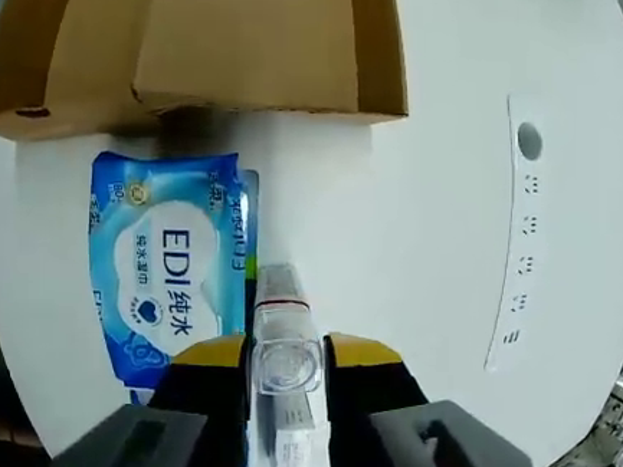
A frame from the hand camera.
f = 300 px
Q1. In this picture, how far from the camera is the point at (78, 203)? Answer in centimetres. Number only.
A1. 19.8

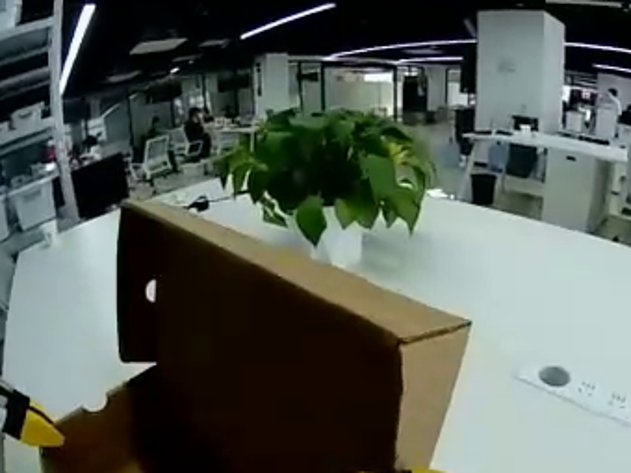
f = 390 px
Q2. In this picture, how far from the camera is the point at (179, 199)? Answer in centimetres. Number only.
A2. 145.2

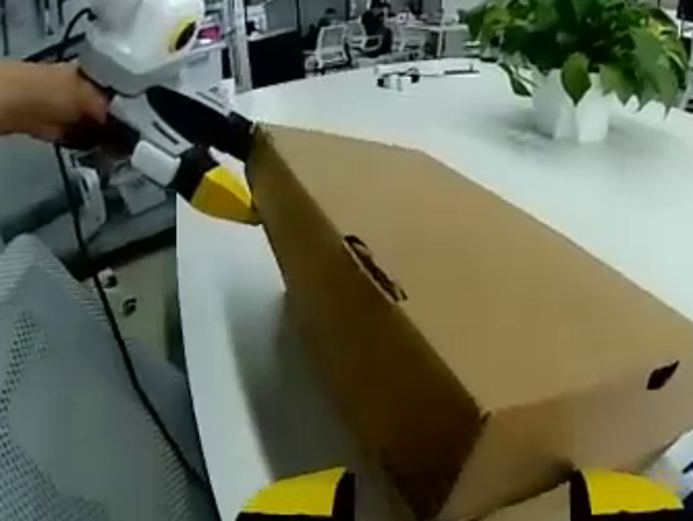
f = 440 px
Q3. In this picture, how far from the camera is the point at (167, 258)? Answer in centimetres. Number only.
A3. 220.9

